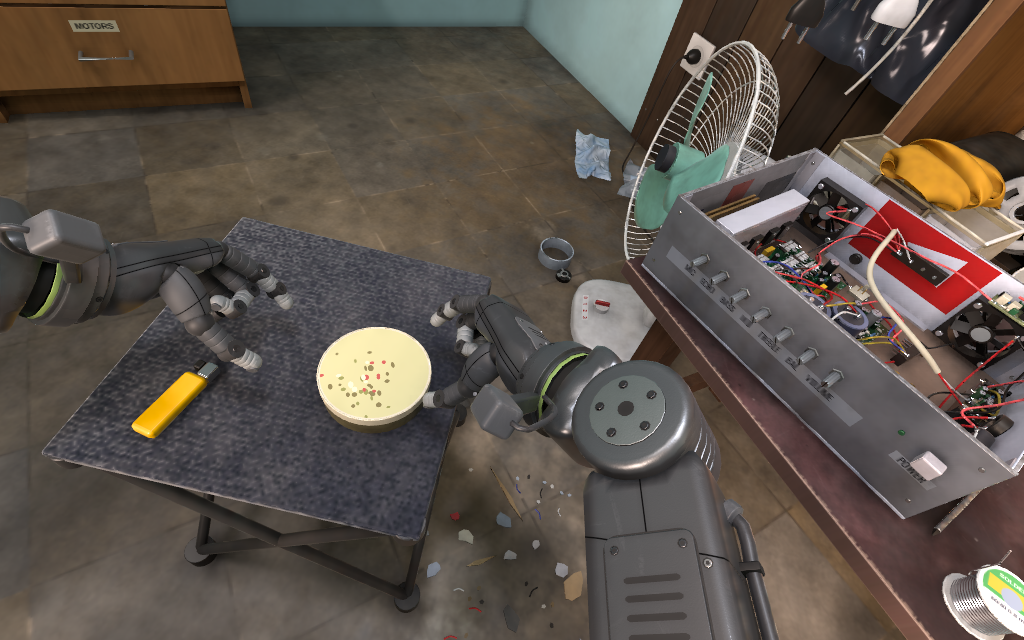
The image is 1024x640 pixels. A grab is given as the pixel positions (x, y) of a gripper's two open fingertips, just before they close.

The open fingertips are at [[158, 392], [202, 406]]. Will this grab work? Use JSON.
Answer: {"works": true}

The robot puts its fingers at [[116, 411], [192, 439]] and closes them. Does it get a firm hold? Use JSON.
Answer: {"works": true}

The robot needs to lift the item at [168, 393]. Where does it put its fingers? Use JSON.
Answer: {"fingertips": [[158, 390], [202, 409]]}

